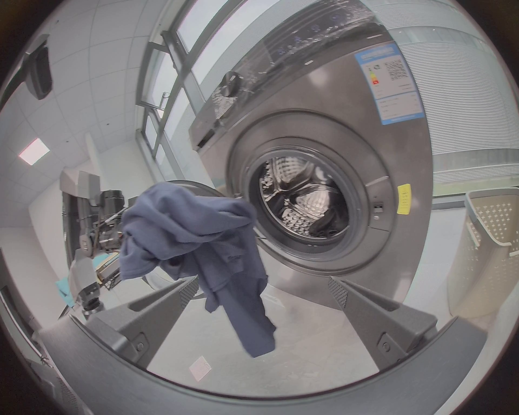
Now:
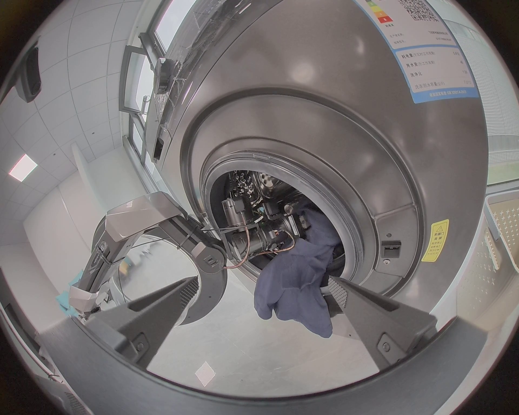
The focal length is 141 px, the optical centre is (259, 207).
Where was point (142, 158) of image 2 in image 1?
[154, 152]
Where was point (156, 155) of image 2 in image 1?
[201, 143]
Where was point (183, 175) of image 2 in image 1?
[227, 160]
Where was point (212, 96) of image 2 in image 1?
[273, 108]
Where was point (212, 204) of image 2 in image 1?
[250, 183]
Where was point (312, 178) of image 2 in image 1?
[330, 161]
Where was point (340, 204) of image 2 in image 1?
[346, 177]
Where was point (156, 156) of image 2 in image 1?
[200, 145]
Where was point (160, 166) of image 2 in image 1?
[202, 152]
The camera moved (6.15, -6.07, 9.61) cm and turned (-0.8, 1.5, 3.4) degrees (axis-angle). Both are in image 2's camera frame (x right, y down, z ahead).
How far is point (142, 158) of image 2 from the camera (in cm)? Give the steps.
Same point in image 1: (154, 152)
Lens distortion: too large to triangulate
Depth ≈ 247.3 cm
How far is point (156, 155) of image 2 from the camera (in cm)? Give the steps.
Same point in image 1: (201, 143)
Lens distortion: too large to triangulate
Depth ≈ 31.6 cm
